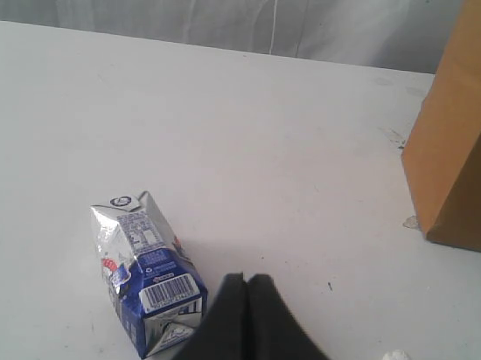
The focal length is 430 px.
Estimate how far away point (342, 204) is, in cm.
41.0
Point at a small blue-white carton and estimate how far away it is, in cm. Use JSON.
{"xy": [149, 275], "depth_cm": 24.9}
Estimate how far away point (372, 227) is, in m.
0.39
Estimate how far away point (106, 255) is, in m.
0.28
